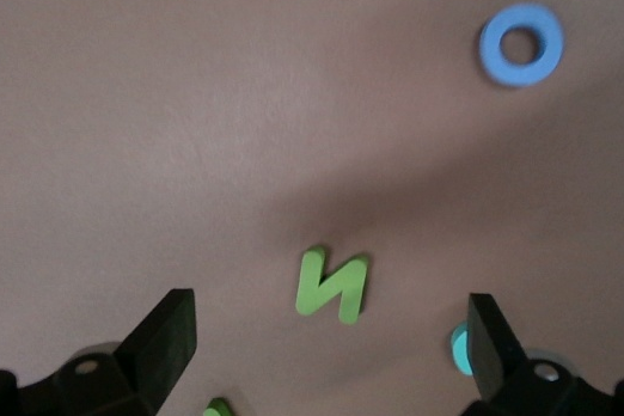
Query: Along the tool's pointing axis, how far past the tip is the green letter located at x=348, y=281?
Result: Around 0.047 meters to go.
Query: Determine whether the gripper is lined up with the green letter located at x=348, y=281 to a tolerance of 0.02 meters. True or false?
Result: true
